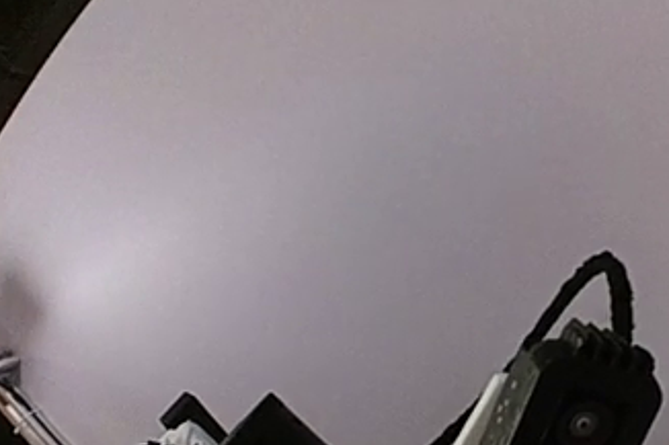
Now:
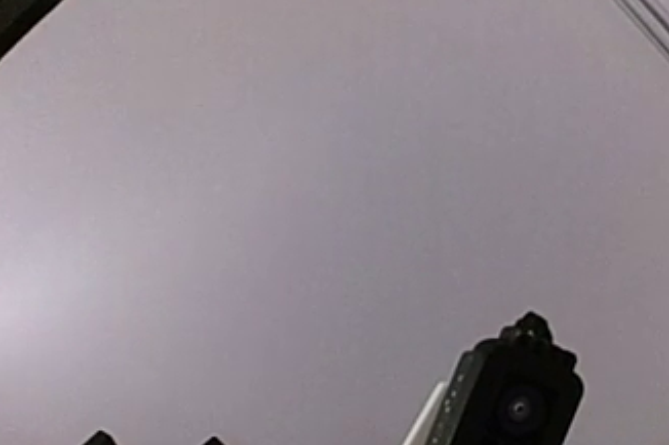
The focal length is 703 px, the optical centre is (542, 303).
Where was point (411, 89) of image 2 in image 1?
[481, 6]
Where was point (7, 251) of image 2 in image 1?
[93, 223]
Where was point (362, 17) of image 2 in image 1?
out of view
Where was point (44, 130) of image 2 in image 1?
[113, 100]
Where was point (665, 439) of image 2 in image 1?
out of view
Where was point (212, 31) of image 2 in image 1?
out of view
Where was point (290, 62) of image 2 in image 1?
out of view
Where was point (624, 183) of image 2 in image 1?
out of view
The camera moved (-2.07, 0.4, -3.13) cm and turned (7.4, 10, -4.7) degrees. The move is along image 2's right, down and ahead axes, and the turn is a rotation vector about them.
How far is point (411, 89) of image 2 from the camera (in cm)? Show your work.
Match in image 1: (481, 6)
Lens distortion: too large to triangulate
Estimated depth ≈ 75.6 cm
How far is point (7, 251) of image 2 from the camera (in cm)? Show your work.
Match in image 1: (93, 223)
Lens distortion: too large to triangulate
Estimated depth ≈ 65.1 cm
